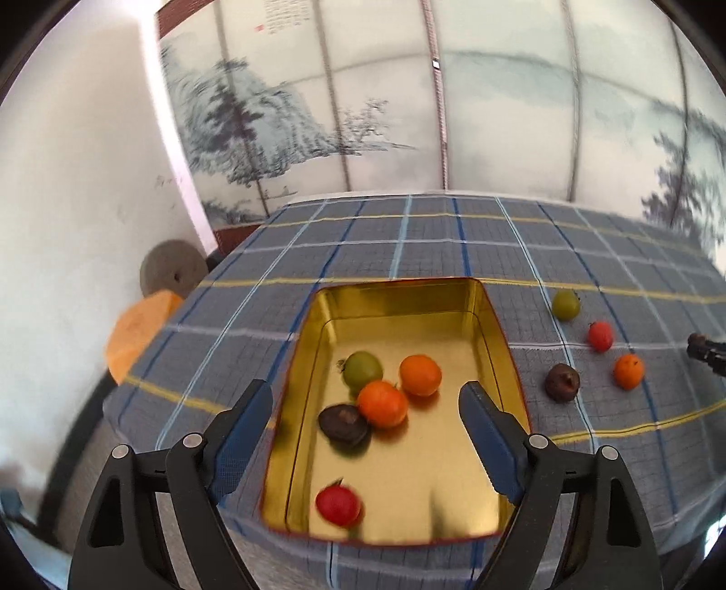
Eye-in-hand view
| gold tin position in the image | 492,326 |
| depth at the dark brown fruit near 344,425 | 19.8 centimetres |
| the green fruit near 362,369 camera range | 23.1 centimetres |
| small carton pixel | not in view |
